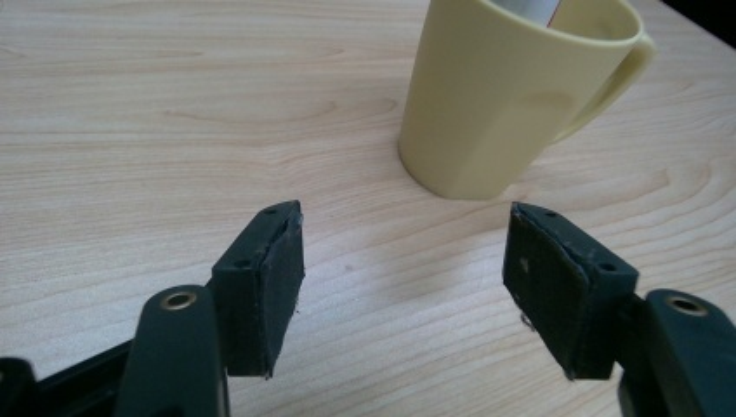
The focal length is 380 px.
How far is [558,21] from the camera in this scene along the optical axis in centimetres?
19.0

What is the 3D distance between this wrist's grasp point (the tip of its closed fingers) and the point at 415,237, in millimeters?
79

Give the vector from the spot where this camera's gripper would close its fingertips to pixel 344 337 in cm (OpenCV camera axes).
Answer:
(-1.9, 4.6, 3.9)

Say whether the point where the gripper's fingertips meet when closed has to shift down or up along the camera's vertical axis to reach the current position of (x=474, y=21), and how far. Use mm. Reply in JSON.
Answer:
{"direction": "up", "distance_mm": 75}

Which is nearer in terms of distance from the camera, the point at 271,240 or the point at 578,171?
the point at 271,240

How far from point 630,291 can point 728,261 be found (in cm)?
23.6

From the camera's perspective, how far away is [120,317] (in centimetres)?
13.8

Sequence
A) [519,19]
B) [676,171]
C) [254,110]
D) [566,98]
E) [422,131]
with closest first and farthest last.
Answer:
[519,19] < [566,98] < [422,131] < [254,110] < [676,171]

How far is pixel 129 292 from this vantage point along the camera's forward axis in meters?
0.144

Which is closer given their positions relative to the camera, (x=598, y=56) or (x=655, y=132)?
(x=598, y=56)

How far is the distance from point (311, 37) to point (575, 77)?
20.2cm

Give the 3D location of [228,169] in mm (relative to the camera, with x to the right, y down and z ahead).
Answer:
(-70, -20, 190)

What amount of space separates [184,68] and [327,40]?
10.6cm

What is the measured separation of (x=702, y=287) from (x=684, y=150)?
0.461 ft

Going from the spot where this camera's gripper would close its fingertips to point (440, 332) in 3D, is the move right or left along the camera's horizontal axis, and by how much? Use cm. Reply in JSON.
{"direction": "right", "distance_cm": 2.1}

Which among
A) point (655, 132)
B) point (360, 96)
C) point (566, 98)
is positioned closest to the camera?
point (566, 98)

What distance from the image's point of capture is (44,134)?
17.9cm

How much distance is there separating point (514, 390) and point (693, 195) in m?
0.218

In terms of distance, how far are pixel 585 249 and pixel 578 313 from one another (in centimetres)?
1.3

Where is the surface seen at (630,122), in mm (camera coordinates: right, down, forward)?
(218, -70, 306)

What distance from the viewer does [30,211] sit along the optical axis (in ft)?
0.509

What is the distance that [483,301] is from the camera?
17.5 cm

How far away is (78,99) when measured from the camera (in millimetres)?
197

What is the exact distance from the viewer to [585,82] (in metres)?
0.144

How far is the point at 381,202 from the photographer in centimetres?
19.9

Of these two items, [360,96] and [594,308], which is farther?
[360,96]

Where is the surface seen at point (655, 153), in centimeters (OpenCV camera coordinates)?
(22.1, -4.1, 28.5)
